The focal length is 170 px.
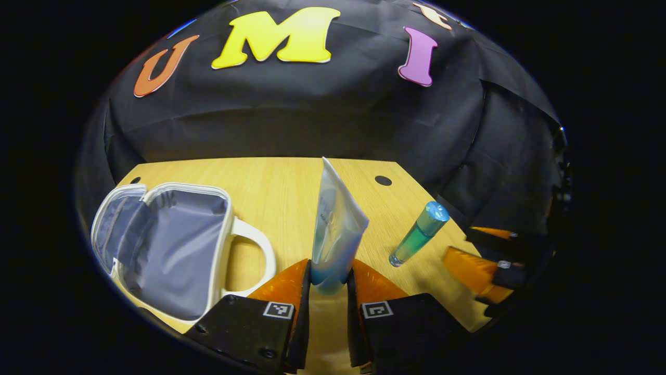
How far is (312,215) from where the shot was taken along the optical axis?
12.62 inches

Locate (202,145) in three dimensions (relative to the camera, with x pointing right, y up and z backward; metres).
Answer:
(-0.412, 0.161, -0.387)

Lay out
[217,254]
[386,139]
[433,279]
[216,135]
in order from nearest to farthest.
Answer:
[217,254] < [433,279] < [216,135] < [386,139]

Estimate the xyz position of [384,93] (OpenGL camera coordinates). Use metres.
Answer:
(0.160, 0.332, -0.405)

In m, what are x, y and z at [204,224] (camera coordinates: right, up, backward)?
(-0.226, -0.071, -0.223)

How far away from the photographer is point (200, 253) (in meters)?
0.177

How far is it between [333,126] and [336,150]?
0.092 meters

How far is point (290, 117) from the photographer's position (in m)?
0.412

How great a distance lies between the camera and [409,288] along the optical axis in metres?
0.207

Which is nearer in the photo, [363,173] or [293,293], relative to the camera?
[293,293]

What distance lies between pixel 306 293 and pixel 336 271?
0.029m

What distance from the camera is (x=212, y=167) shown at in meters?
0.393

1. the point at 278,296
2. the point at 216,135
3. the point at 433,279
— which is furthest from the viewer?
the point at 216,135

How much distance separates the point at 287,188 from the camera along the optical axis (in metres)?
0.380

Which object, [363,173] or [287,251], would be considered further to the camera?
[363,173]

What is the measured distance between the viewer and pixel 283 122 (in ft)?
1.369

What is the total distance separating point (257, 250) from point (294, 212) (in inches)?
4.53

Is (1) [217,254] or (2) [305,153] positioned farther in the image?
(2) [305,153]

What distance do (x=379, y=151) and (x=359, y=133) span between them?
0.368 feet

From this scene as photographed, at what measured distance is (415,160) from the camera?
0.600 meters

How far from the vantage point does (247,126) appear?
1.304 ft

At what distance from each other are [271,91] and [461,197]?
2.720 ft

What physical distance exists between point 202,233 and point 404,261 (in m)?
0.346
